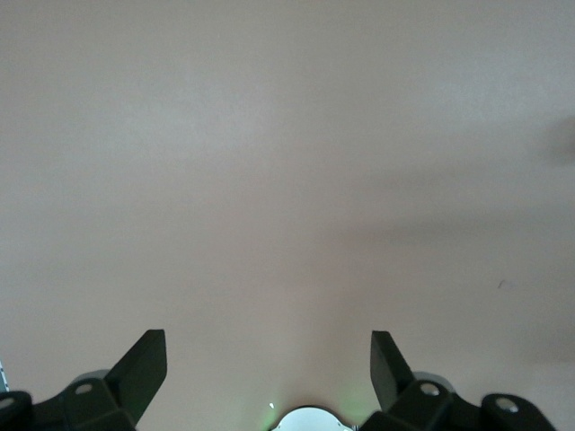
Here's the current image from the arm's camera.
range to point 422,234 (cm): 64
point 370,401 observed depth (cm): 72
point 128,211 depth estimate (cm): 65
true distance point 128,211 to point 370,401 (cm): 62
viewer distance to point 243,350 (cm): 71
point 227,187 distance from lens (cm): 64
